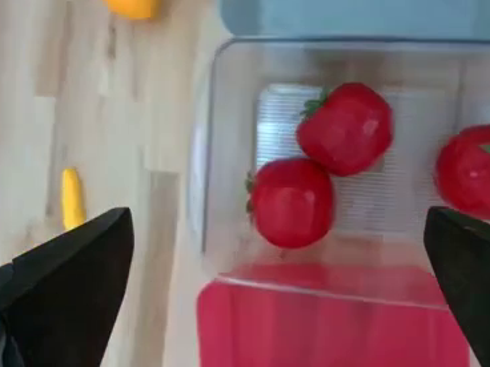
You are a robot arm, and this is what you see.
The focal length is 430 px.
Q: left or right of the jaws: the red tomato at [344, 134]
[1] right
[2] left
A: [1]
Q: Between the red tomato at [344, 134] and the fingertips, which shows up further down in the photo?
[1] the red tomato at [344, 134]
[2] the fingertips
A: [2]
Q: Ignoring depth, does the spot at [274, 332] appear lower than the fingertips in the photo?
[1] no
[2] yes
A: [2]
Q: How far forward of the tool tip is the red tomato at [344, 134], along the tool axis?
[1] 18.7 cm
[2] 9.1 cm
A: [1]
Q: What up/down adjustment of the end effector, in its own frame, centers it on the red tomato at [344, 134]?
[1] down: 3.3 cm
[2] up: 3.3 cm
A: [1]
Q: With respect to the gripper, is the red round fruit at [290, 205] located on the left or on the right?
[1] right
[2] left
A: [1]
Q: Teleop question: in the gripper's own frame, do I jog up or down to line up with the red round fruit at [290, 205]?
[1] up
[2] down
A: [2]
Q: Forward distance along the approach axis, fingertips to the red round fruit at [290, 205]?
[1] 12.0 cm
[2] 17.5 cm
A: [2]
